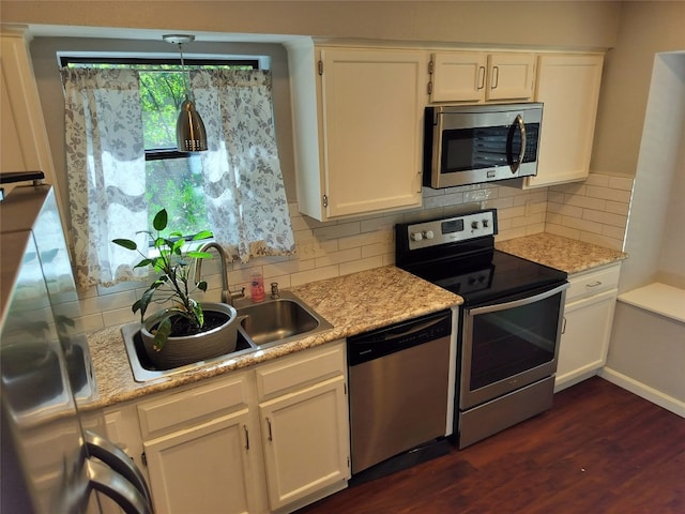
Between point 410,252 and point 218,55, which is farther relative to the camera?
point 410,252

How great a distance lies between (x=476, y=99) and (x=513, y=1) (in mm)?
482

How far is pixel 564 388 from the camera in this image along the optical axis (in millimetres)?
3127

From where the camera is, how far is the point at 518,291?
8.08 feet

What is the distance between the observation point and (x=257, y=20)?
6.00 feet

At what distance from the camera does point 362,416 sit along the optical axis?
7.26ft

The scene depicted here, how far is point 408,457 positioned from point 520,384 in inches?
29.8

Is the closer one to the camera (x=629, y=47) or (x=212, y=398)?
(x=212, y=398)

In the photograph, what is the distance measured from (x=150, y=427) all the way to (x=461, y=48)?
7.07 ft

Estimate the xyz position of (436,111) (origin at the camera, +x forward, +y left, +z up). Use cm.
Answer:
(227, -44, 69)

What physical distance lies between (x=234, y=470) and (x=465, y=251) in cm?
179

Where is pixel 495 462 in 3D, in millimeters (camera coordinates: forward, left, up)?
(2535, -809, -1088)

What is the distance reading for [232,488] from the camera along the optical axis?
1987 mm

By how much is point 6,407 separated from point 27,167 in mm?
1539

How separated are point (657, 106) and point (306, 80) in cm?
209

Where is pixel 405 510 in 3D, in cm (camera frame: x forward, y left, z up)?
(226, -30, -120)

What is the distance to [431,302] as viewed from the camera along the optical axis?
228 cm

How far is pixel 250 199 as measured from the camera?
2.29 metres

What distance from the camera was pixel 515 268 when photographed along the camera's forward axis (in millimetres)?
2734

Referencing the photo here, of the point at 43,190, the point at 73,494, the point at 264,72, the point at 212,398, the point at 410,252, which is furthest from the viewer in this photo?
the point at 410,252

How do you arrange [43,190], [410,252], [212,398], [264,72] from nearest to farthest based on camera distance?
[43,190], [212,398], [264,72], [410,252]

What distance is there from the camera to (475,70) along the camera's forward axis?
237 centimetres

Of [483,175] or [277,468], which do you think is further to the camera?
[483,175]
